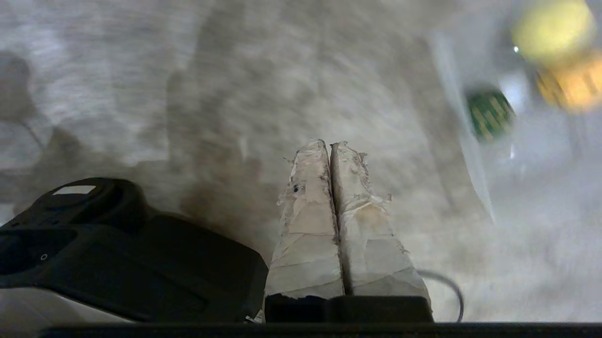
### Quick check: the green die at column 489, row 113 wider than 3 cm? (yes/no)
Yes

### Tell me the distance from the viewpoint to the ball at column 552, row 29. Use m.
0.359 m

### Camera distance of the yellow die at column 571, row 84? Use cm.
38.6 cm

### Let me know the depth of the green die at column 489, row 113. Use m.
0.409 m

